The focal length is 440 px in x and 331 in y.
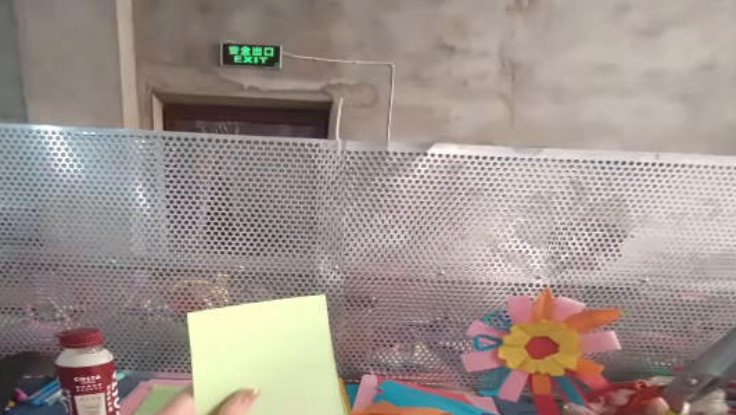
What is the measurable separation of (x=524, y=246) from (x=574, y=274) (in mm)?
100

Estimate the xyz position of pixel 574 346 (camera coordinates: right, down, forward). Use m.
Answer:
(0.153, 0.133, 0.315)

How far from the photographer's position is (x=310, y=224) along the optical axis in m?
0.695

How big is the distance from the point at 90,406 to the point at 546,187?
0.716 meters

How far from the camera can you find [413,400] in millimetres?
576

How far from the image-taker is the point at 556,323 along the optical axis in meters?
0.326

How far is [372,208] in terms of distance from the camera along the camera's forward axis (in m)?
0.693

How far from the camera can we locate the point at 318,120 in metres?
2.817

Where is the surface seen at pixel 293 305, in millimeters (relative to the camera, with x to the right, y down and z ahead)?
(-48, 83, 279)

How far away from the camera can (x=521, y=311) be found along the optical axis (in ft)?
1.113

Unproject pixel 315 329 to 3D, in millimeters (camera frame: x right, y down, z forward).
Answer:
(-35, 108, 284)

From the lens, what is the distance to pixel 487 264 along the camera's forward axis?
27.54 inches

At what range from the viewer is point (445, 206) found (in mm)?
697

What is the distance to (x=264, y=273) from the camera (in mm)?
679
